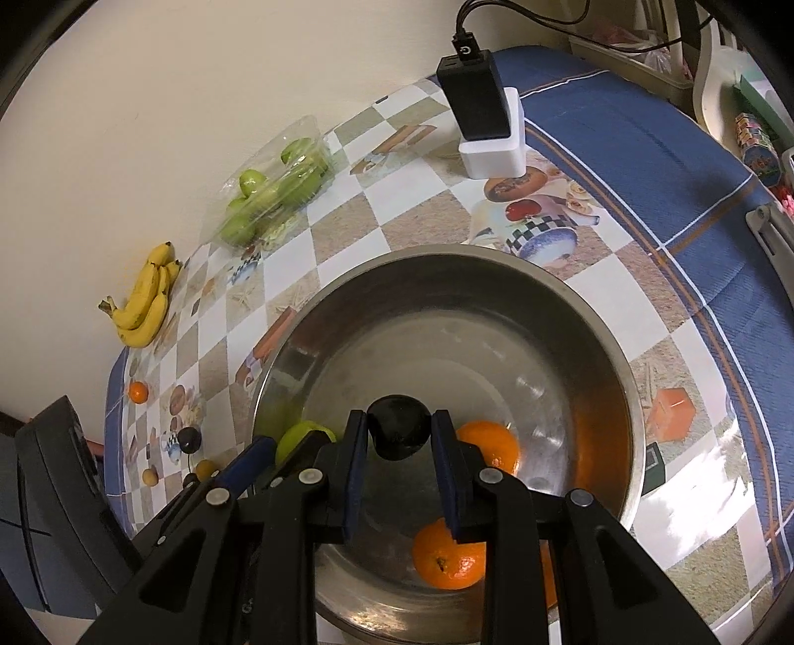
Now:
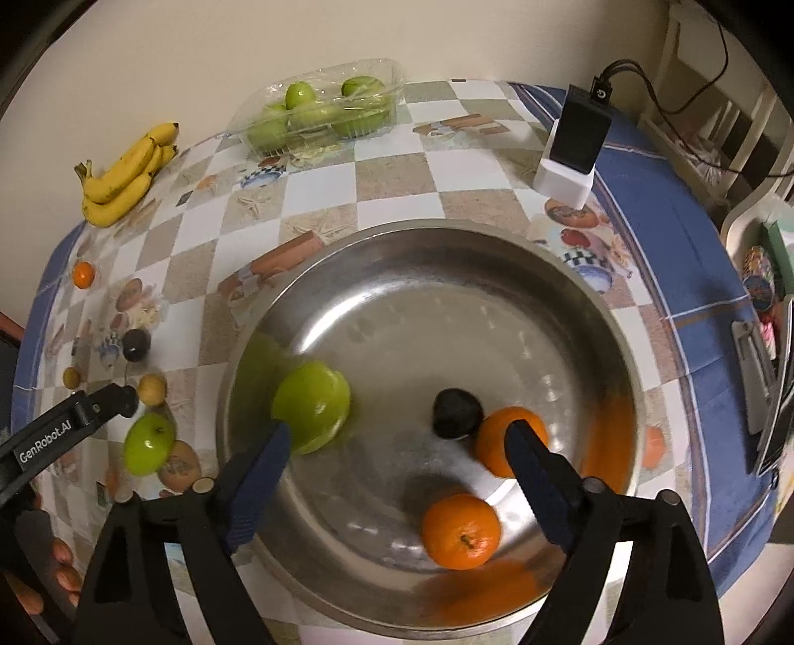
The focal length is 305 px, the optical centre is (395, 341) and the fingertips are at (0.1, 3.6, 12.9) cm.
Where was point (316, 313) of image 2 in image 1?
[302, 381]
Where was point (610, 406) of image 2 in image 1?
[595, 388]
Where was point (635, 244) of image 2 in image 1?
[596, 182]
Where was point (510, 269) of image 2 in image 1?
[454, 278]
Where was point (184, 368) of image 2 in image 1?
[227, 449]
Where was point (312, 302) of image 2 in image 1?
[295, 373]
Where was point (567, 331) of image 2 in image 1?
[529, 320]
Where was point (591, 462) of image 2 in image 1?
[587, 455]
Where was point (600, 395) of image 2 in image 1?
[583, 379]
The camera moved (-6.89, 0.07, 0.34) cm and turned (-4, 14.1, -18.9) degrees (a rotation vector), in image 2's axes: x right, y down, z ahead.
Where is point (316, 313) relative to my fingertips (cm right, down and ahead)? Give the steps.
Match in image 1: (302, 381)
Lens distortion: small
Without the rotation = (302, 381) rotated by (4, -14.1, 18.9) degrees = (207, 314)
Parallax in x = 207 − 316 = -109 px
Pixels from centre = 207 − 395 = -188 px
Depth = (focal length × move right − pixels from centre × move ahead) ÷ parallax = (305 × (-6.89) − (-188) × 0.34) ÷ (-109) = (-2101.45 − (-63.92)) ÷ (-109) = -2037.53 ÷ (-109) = 18.7 cm
Right of the camera ≈ -5.0 cm
Down from the camera ≈ -1.7 cm
Offset = (right, down, depth) − fingertips = (-5.0, -1.7, 18.7) − (0.1, 3.6, 12.9) = (-5.1, -5.3, 5.8) cm
Between the fingers? no
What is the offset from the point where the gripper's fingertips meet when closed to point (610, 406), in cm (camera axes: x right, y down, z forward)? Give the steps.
Match in image 1: (595, 388)
Lens distortion: too large to triangulate
Depth by eye ≈ 13.9 cm
Right of the camera ≈ 12.2 cm
Down from the camera ≈ 3.7 cm
Offset = (right, down, depth) − fingertips = (12.2, 3.7, 13.9) − (0.1, 3.6, 12.9) = (12.1, 0.1, 1.0) cm
Between the fingers? no
